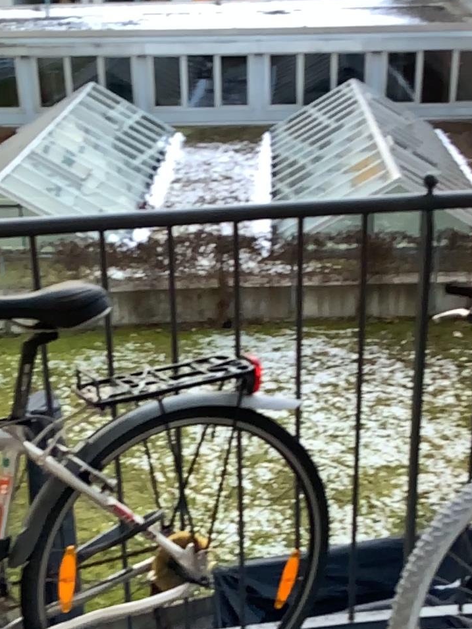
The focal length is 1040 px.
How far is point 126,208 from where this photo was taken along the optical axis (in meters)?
1.98

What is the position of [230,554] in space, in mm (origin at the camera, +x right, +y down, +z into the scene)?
(-13, 506, 2167)

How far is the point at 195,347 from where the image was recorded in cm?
208

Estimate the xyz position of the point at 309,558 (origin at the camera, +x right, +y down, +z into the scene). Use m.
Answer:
(0.16, 0.53, 2.21)

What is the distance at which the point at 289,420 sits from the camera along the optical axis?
2114 millimetres

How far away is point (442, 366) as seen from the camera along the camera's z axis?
2.25m

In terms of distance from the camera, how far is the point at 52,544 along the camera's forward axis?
6.31ft

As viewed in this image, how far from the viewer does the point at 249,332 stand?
6.82 ft

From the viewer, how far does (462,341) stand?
89.1 inches

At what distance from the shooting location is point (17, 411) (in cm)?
186

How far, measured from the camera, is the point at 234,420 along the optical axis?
2.05m

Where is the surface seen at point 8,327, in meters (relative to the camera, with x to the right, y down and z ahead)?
(-0.41, 0.02, 1.88)
